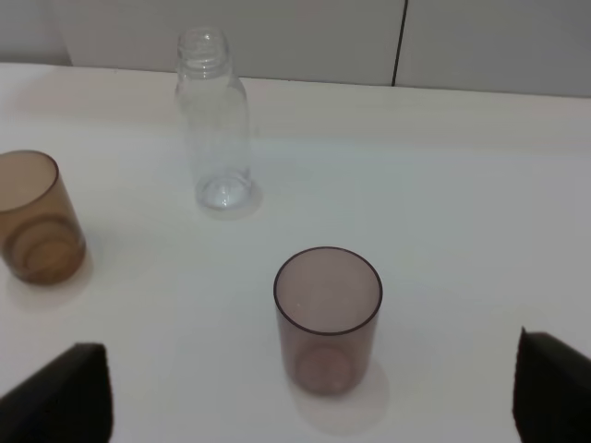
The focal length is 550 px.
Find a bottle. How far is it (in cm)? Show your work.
Position in the image: (212, 103)
Edge pixels: (186, 124), (247, 111)
Size in the image = sqrt((247 - 186)^2 + (124 - 111)^2) = 62 px
Actual size: about 5.2 cm
Distance = focal length * actual size / size in the image = 550 * 5.2 / 62 = 46.1 cm
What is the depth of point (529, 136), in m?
0.60
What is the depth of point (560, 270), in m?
0.47
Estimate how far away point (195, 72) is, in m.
0.43
